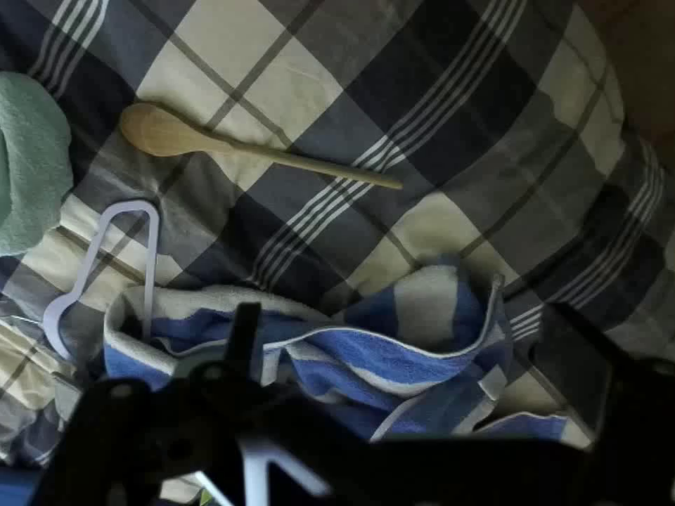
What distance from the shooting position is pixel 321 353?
608mm

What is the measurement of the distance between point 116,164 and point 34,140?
81 mm

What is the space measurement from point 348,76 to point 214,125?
0.472ft

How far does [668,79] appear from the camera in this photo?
1088mm

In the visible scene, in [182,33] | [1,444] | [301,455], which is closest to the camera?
[301,455]

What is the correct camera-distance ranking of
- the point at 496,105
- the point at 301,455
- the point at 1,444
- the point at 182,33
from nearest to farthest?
the point at 301,455
the point at 182,33
the point at 496,105
the point at 1,444

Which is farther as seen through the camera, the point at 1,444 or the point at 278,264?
the point at 1,444

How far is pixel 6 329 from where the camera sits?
712mm

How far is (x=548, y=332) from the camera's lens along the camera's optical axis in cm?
16.0

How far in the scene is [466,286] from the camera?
56.3 centimetres

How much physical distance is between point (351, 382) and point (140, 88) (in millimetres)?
402

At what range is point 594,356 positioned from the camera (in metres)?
0.13

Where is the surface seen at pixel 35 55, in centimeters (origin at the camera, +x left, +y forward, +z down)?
(30.1, 49.9, -19.8)

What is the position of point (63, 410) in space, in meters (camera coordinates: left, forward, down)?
(0.390, 0.711, 0.224)

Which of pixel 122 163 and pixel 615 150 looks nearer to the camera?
pixel 122 163

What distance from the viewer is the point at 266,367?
600 millimetres

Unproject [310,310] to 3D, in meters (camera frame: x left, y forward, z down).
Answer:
(0.033, 0.618, 0.069)

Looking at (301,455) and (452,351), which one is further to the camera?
(452,351)

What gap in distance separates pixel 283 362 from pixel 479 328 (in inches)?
9.19

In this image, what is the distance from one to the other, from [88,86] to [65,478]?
519 millimetres

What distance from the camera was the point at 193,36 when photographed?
18.71 inches

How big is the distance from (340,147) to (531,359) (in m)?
0.38

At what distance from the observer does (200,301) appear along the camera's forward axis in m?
0.61
